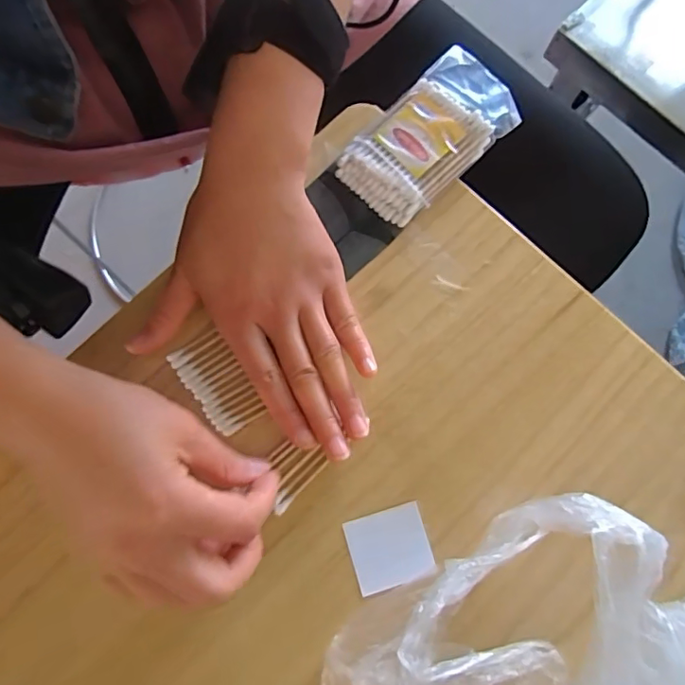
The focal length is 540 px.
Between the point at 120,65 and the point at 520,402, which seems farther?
the point at 120,65

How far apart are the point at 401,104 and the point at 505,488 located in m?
0.241

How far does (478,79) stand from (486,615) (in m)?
0.319

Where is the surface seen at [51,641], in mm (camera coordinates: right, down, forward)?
(-152, 156, 280)

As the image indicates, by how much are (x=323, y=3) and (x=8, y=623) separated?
35.7cm

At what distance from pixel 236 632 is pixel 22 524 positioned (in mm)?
128

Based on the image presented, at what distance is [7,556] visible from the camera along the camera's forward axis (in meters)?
0.286

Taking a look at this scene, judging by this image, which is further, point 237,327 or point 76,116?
point 76,116

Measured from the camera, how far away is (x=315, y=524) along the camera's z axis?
11.66 inches

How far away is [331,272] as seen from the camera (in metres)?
0.305

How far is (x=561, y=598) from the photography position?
0.290 metres

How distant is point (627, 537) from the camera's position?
23.0 centimetres

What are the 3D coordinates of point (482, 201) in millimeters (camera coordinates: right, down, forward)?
(88, -89, 338)

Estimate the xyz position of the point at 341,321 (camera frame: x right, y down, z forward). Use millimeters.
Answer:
(-1, -12, 302)

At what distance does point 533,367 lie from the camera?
31.4cm

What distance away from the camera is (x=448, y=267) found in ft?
1.075

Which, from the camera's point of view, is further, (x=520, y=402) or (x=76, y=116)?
(x=76, y=116)

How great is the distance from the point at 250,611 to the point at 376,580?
69mm

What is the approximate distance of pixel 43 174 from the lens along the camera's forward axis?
33.8 cm

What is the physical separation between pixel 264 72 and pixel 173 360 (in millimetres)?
161

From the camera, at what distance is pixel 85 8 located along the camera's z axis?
306 millimetres
